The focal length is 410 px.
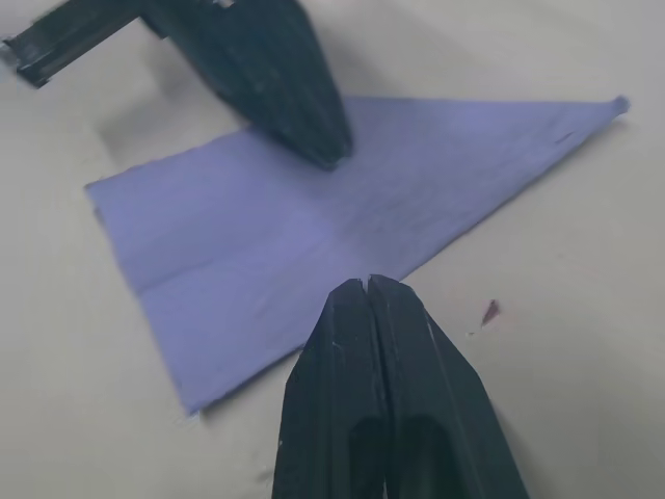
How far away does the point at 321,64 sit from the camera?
116 millimetres

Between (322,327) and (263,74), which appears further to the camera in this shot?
(263,74)

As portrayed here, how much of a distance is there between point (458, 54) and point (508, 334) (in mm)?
103

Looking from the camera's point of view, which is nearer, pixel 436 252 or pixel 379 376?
pixel 379 376

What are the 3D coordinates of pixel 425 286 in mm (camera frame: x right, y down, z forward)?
(24, 10, 107)

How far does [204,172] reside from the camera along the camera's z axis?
0.442ft

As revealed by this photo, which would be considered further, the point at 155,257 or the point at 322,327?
the point at 155,257

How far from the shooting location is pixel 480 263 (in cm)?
10.8

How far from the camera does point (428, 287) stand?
107mm

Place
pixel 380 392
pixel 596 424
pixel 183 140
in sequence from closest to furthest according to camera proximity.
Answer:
1. pixel 380 392
2. pixel 596 424
3. pixel 183 140

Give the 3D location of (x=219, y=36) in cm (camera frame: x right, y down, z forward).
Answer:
(-3.1, -5.8, 11.0)

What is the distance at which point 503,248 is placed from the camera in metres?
0.109

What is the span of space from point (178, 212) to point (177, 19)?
0.182ft

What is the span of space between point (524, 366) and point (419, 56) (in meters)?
0.113

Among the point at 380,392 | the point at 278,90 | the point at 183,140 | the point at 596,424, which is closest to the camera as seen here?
the point at 380,392

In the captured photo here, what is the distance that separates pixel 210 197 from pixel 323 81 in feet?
0.163

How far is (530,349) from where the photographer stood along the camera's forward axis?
0.096m

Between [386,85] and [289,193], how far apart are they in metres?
0.056

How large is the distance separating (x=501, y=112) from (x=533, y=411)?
8.8 centimetres

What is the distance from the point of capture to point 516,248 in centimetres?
10.8

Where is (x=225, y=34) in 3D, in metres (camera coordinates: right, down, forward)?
(-0.029, -0.058, 0.110)

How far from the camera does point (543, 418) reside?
0.290 ft

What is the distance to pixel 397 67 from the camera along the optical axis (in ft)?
0.486
